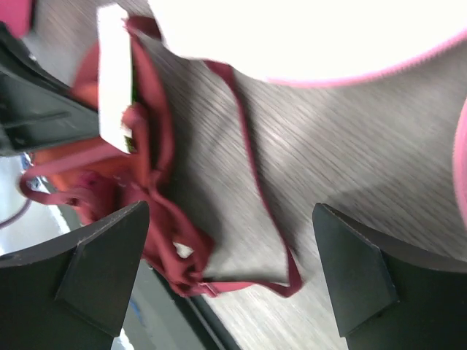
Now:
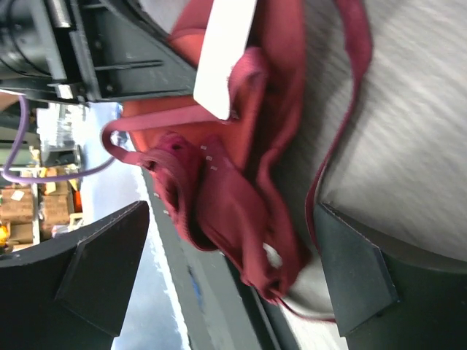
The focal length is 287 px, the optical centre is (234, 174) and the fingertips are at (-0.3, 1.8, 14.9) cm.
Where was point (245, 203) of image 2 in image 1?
[152, 215]
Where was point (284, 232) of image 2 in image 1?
[186, 229]
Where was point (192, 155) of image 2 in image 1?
[106, 186]
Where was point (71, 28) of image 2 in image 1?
out of view
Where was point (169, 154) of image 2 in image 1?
[87, 189]
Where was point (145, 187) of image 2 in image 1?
[67, 226]
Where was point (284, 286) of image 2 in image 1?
[199, 267]
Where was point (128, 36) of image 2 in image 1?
[32, 95]
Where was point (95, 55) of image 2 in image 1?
[2, 115]
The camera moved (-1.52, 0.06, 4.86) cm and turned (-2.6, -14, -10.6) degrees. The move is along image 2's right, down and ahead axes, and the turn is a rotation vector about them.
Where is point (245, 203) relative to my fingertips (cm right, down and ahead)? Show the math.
In image 1: (152, 215)
Lens distortion: small
Without the rotation = (152, 215) rotated by (2.6, 14, 10.6) degrees = (219, 192)
Disparity in x = 219 − 245 = -26 px
Pixels from centre = 219 − 234 = -15 px
Depth = (focal length × move right − pixels from centre × move ahead) / disparity = (287 × (-1.52) − (-15) × 4.86) / (-26) = (-436.24 − (-72.9)) / (-26) = -363.34 / (-26) = 14.0 cm
Right of the camera = (x − centre x) × depth / focal length = (245 − 234) × 14.0 / 287 = 0.5 cm
Down from the camera = (y − centre y) × depth / focal length = (203 − 174) × 14.0 / 287 = 1.4 cm
From the fingertips = (right, down, depth) − fingertips = (0.5, 1.4, 14.0) − (-0.3, 1.8, 14.9) = (0.8, -0.4, -0.9) cm
Between the fingers? yes
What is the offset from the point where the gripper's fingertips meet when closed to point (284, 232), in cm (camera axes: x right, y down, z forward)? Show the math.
In image 1: (186, 229)
Lens distortion: small
Without the rotation = (186, 229) rotated by (2.6, 14, 10.6) degrees = (248, 212)
Disparity in x = 248 − 284 = -36 px
Pixels from centre = 248 − 234 = 14 px
Depth = (focal length × move right − pixels from centre × move ahead) / disparity = (287 × (-1.52) − 14 × 4.86) / (-36) = (-436.24 − 68.04) / (-36) = -504.28 / (-36) = 14.0 cm
Right of the camera = (x − centre x) × depth / focal length = (284 − 234) × 14.0 / 287 = 2.4 cm
Down from the camera = (y − centre y) × depth / focal length = (232 − 174) × 14.0 / 287 = 2.8 cm
From the fingertips = (right, down, depth) − fingertips = (2.4, 2.8, 14.0) − (-0.3, 1.8, 14.9) = (2.7, 1.0, -0.9) cm
Between the fingers? maybe
